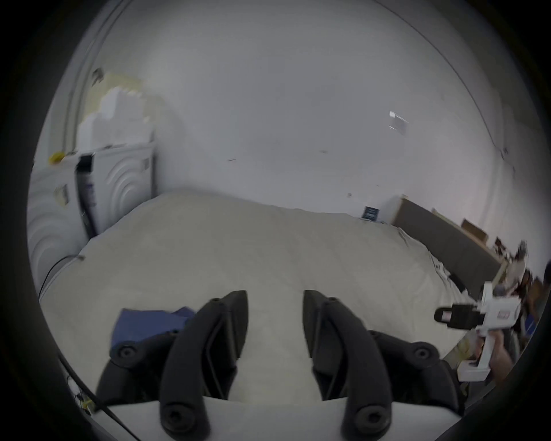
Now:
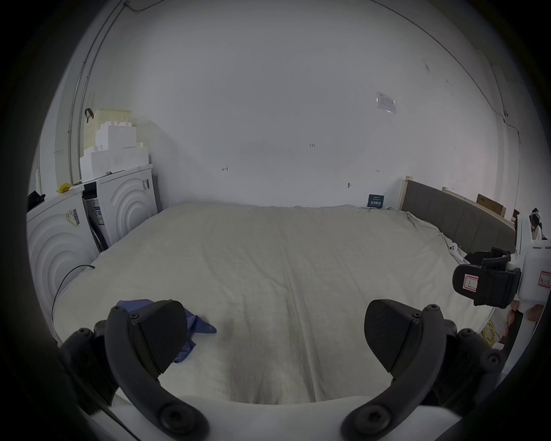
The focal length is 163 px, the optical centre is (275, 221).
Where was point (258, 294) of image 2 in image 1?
[280, 299]
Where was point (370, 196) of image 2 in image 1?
[366, 208]
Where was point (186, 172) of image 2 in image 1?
[189, 157]
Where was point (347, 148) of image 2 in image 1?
[353, 160]
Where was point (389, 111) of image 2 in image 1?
[398, 131]
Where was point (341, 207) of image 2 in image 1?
[339, 215]
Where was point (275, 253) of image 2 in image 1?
[288, 257]
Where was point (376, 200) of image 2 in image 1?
[371, 212]
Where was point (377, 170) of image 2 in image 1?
[377, 185]
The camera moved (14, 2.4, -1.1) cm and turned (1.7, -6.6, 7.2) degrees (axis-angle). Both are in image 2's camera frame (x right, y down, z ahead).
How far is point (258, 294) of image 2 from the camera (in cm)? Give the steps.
Same point in image 1: (280, 299)
Lens distortion: too large to triangulate
Estimated depth ≈ 43.4 cm
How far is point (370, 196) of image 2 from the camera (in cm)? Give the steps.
Same point in image 1: (366, 208)
Lens distortion: too large to triangulate
Estimated depth ≈ 128.3 cm
